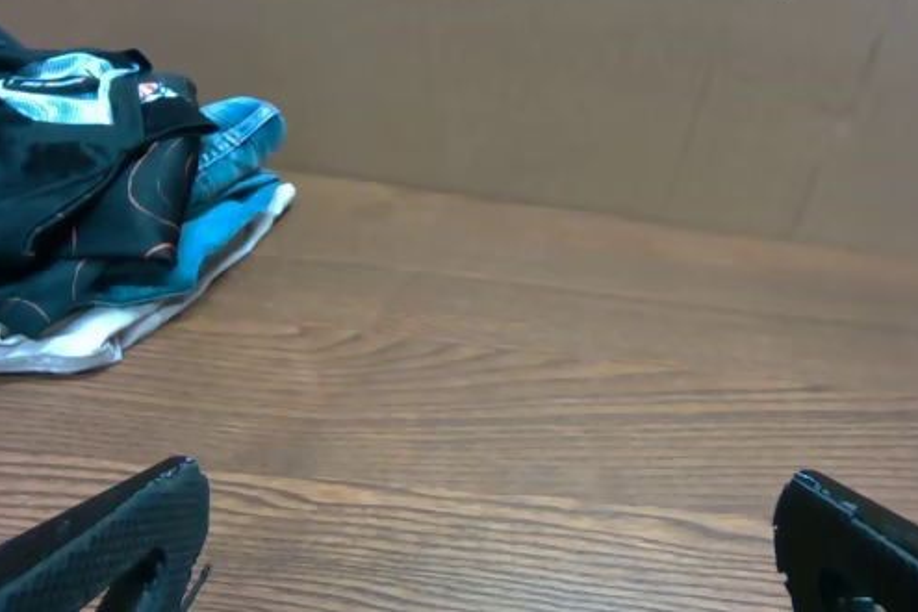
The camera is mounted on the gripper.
The off-center distance of the jersey at (x=62, y=178) from the gripper centerline is twenty-four centimetres left.
The axial distance from the jaws to the jersey at (x=62, y=178) is twenty-four centimetres.
